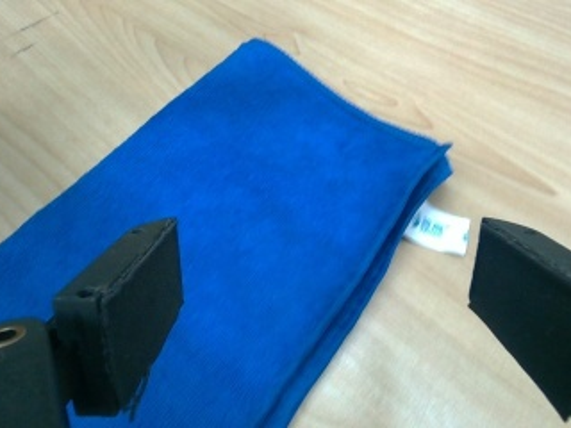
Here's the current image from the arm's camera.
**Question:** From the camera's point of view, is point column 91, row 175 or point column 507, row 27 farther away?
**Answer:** point column 507, row 27

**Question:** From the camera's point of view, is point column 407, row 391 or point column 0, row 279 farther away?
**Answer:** point column 0, row 279

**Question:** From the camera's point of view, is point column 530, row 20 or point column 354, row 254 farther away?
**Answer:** point column 530, row 20

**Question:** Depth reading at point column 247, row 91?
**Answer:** 23 cm

